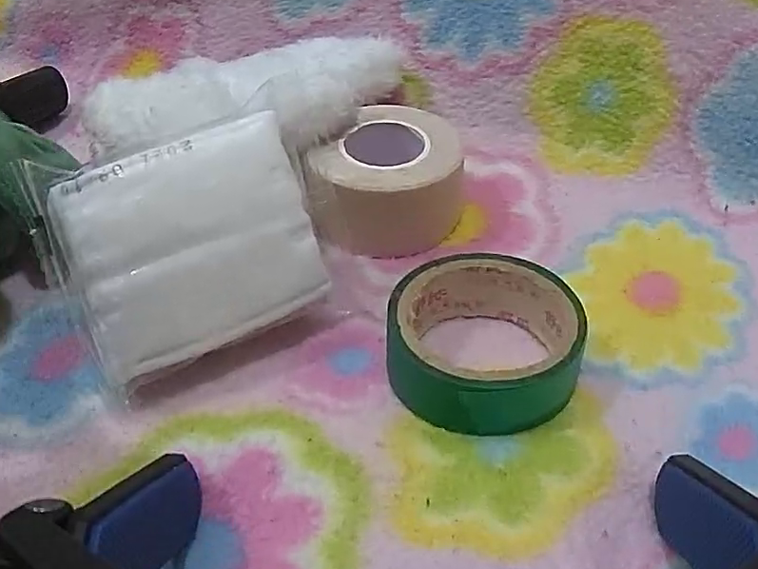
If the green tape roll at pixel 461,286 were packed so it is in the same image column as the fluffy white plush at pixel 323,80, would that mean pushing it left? Yes.
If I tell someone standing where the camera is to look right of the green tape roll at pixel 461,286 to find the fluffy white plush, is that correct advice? No.
